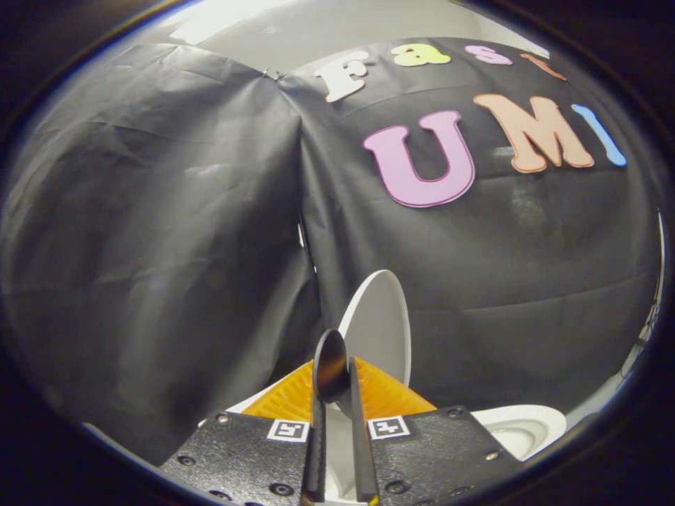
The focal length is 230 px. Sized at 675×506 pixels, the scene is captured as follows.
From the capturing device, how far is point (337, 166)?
25.75 inches

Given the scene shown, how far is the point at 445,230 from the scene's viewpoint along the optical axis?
50.2 centimetres

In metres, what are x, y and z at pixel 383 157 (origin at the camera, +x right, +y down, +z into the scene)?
(0.130, -0.312, 0.584)

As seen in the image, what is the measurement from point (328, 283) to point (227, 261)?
11.00 inches

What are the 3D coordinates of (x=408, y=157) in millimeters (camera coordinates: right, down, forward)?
(193, -300, 546)

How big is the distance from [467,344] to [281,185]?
0.69 m

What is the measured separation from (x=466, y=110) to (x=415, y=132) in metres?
0.19

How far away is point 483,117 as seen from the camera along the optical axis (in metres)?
0.42

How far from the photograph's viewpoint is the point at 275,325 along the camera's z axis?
46.2 centimetres

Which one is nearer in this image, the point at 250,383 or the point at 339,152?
the point at 250,383

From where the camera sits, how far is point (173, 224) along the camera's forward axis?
35.3 cm

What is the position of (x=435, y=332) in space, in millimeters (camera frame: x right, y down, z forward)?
(248, 229, 503)

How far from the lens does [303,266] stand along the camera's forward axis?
0.59 meters

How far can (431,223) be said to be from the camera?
0.52m

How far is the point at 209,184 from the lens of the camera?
16.93 inches

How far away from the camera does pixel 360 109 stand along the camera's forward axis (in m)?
0.62

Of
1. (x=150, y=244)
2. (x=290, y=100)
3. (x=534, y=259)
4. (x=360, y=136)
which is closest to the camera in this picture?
(x=150, y=244)

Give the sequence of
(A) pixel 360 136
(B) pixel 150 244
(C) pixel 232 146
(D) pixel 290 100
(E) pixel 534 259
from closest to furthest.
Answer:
(B) pixel 150 244 < (E) pixel 534 259 < (C) pixel 232 146 < (A) pixel 360 136 < (D) pixel 290 100

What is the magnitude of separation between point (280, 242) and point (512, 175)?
63.1 centimetres

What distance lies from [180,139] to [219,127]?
0.14m

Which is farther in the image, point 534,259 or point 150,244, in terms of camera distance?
point 534,259

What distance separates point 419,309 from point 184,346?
0.53m

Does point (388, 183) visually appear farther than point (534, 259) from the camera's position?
Yes
